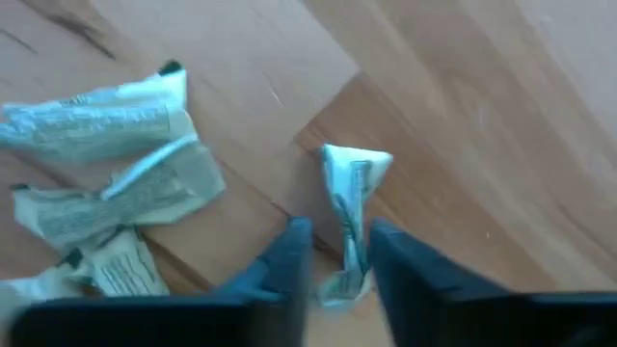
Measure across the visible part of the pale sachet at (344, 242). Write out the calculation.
Real size ≈ 5.2 cm
Edge pixels: (336, 308), (357, 148)
Size in pixels = √((357 − 336)² + (308 − 148)²) = 161 px
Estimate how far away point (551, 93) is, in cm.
10.4
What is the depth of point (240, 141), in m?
0.094
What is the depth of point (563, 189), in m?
0.112
